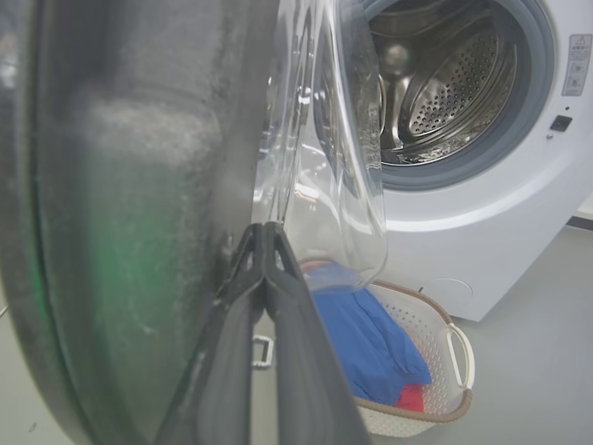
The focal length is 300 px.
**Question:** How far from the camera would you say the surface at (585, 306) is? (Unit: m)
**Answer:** 0.874 metres

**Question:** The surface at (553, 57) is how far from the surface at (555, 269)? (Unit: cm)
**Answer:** 80.3 centimetres

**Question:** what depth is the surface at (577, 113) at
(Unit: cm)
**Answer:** 45.9 centimetres

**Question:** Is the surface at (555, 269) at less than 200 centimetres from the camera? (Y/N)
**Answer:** Y

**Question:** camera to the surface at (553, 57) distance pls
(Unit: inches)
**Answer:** 16.7 inches

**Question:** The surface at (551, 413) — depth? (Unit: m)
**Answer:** 0.625 metres

